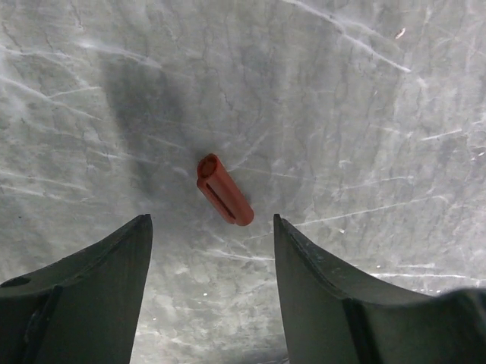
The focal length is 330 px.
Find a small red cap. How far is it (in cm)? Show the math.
Position in the image: (225, 189)
Endpoints: (209, 202), (235, 184)
Size in the image = √((235 - 209)² + (202 - 184)²) = 32 px
Actual size ≈ 1.4 cm
Depth = focal length · actual size / size in the image = 330 · 1.4 / 32 = 14.4 cm
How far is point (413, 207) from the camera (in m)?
0.195
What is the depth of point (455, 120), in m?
0.154
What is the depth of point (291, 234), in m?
0.116
